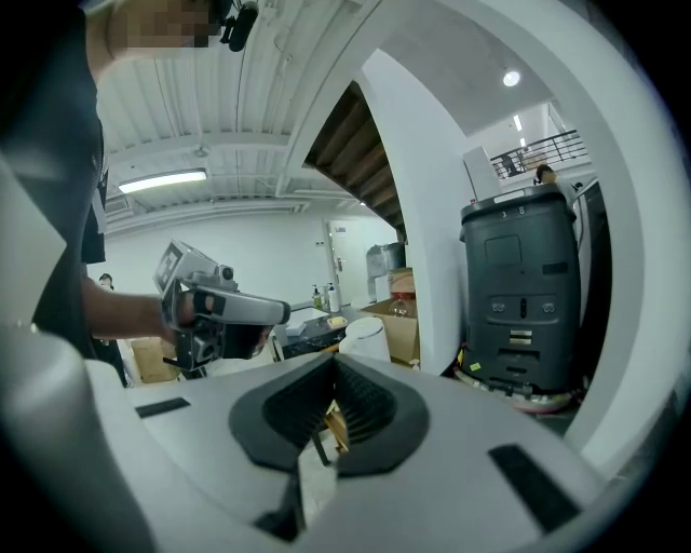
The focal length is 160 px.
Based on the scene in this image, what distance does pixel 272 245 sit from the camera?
313.1 centimetres

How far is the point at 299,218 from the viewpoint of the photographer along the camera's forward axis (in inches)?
134.79

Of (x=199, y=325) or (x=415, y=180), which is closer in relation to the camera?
(x=199, y=325)

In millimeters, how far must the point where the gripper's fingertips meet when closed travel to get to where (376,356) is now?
471

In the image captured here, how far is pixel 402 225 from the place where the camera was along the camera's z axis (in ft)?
9.548

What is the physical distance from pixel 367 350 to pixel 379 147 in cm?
214.4

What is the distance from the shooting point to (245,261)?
2877 mm

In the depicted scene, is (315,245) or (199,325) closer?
(199,325)

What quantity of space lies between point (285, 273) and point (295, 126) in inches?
98.11

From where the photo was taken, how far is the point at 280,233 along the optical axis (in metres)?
3.217

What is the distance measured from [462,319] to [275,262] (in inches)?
121.37

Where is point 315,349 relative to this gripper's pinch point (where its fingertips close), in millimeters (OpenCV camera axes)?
(-90, 273, 574)

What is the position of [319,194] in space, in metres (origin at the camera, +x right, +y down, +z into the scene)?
(-0.367, -1.570, 2.991)

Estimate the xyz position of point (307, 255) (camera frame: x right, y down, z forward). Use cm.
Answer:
(-65.9, -42.7, 345.3)

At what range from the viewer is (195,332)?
15.9cm

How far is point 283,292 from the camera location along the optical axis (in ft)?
10.392

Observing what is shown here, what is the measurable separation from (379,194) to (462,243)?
1750 millimetres

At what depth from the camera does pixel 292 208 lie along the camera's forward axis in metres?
3.282

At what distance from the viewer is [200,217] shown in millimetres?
2375

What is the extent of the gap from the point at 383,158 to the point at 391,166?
49.11 inches

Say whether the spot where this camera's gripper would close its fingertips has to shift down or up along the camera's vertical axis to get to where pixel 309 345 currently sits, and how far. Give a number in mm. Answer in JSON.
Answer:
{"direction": "down", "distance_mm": 249}

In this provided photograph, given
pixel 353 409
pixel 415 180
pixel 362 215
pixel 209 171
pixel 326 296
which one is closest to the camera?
pixel 353 409

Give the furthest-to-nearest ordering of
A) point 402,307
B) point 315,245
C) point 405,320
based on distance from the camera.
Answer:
point 315,245
point 402,307
point 405,320

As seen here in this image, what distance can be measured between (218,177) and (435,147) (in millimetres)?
2756

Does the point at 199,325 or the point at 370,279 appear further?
the point at 370,279

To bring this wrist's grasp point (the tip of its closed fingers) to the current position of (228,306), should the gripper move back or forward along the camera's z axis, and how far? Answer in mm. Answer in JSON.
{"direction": "forward", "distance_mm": 37}

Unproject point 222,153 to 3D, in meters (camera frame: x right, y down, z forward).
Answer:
(-1.510, -1.599, 1.584)
